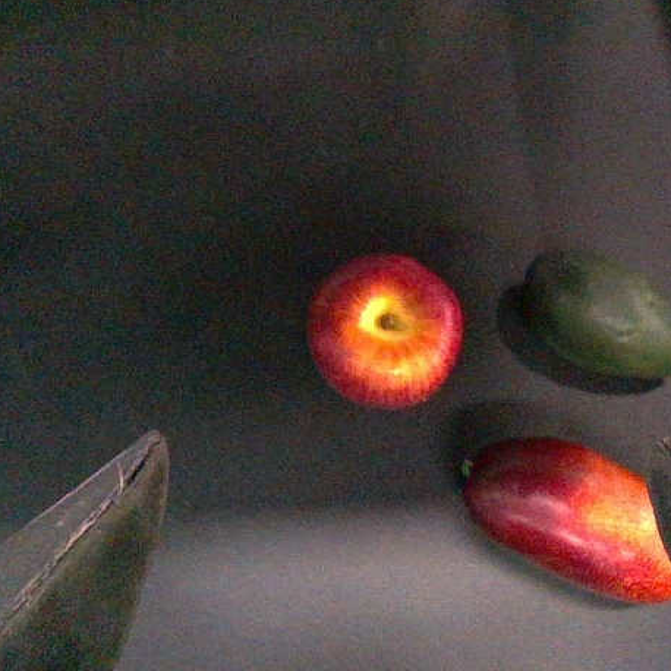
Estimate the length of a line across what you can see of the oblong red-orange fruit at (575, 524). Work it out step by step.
True size ≈ 5.8 cm
Endpoints: (550, 570), (610, 461)
Size in the image = √((610 − 550)² + (570 − 461)²) = 124 px
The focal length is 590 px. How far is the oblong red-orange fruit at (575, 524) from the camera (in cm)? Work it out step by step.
Distance = focal length × true size ÷ size in the image = 590 × 5.8 ÷ 124 = 27.6 cm
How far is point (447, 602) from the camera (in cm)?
29.6
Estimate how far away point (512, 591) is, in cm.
29.5
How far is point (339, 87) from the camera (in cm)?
40.8
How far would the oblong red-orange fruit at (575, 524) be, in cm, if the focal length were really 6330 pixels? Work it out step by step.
Distance = focal length × true size ÷ size in the image = 6330 × 5.8 ÷ 124 = 296.1 cm
